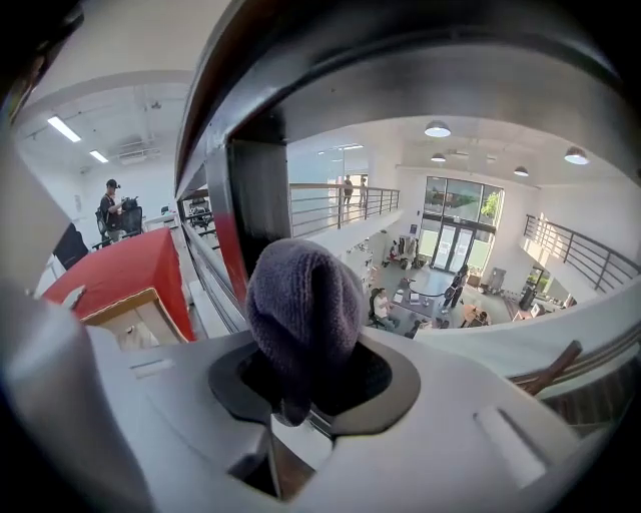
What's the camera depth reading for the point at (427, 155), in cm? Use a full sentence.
The point at (427, 155) is at a depth of 388cm.

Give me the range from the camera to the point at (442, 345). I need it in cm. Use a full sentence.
The distance between the camera and the point at (442, 345) comes out to 109cm.

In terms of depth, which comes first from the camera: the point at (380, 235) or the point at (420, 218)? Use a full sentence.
Comparing the point at (380, 235) and the point at (420, 218), the smaller distance from the camera belongs to the point at (420, 218).

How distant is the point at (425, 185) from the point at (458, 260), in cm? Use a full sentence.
From the point at (458, 260) to the point at (425, 185) it is 301cm.

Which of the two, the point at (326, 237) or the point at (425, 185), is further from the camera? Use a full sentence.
Seen from the camera, of the point at (326, 237) and the point at (425, 185) the further one is the point at (425, 185).

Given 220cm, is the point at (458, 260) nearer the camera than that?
no

